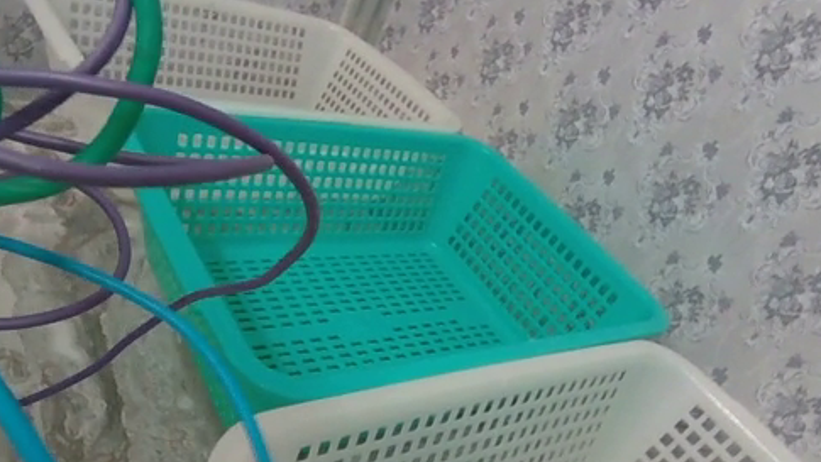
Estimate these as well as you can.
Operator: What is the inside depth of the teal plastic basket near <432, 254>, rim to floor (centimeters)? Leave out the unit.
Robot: 10.2
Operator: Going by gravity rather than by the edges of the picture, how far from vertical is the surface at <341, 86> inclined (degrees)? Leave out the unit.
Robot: 13
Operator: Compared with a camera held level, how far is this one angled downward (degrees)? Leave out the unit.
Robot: 28
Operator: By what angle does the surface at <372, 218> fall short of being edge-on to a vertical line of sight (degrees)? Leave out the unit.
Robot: 11
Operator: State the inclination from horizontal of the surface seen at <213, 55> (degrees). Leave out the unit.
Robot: 77
